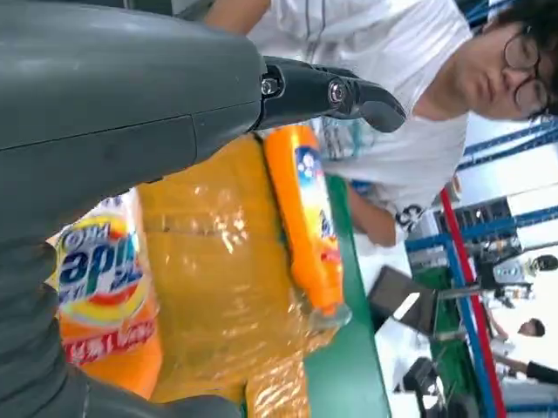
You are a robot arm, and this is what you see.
1. Given the spot at (413, 87) and the spot at (334, 171), return the one closer to the camera. Reply in plain English.
Between the spot at (334, 171) and the spot at (413, 87), the nearer to the camera turns out to be the spot at (413, 87).
2. Give me the depth of the spot at (380, 156). Reply in plain English.
In camera coordinates, the spot at (380, 156) has a depth of 74.4 cm.
3. Using depth, how far is the spot at (334, 171) from the spot at (408, 132)? Reply in plain English.
distance from the spot at (334, 171) to the spot at (408, 132) is roughly 16.3 cm
